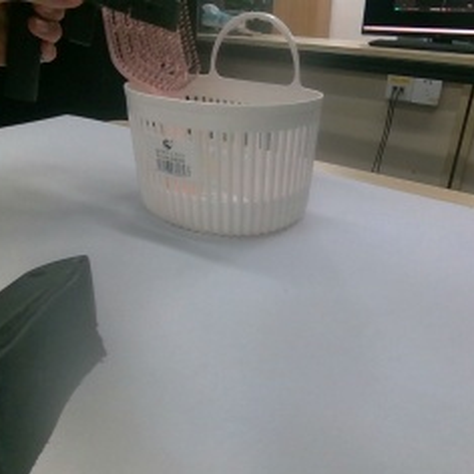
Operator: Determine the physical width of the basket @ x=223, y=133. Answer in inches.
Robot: Around 5.7 in across.
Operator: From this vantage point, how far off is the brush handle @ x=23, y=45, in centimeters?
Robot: Somewhere near 33.7 cm.
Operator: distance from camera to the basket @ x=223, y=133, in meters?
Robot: About 0.292 m.
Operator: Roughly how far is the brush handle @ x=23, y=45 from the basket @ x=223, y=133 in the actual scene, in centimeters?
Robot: It comes to 18.5 cm.
